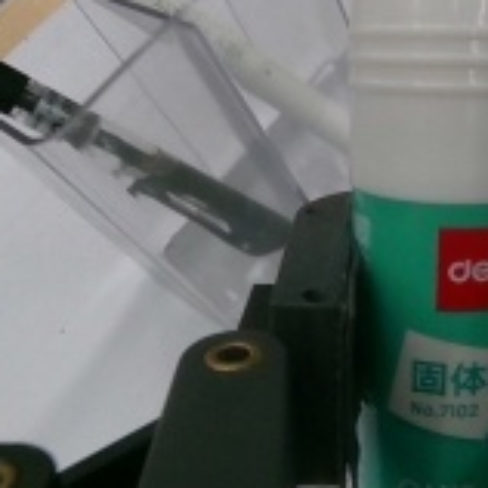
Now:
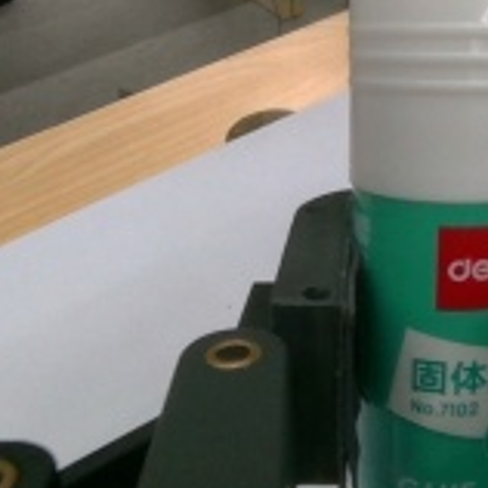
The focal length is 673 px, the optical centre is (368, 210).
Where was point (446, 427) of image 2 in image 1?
moved
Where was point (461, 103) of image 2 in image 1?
moved
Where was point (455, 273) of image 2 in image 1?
moved
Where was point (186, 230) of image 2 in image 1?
out of view
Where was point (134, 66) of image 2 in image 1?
hidden
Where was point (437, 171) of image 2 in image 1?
moved
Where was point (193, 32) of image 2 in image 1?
out of view
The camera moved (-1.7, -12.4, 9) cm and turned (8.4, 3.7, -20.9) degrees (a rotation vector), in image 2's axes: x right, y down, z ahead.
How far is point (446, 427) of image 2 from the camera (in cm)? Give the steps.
Same point in image 1: it moved, so can't triangulate
Depth ≈ 8.4 cm
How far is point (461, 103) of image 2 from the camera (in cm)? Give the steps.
Same point in image 1: it moved, so can't triangulate
Depth ≈ 7.8 cm
